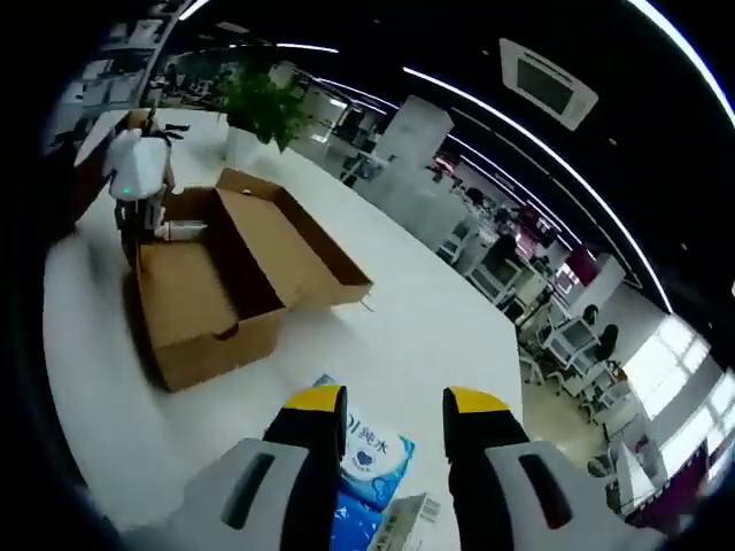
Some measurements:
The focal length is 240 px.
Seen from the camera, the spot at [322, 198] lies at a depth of 68 centimetres.
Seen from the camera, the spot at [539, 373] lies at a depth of 277 centimetres.
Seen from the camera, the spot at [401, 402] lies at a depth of 36 centimetres.
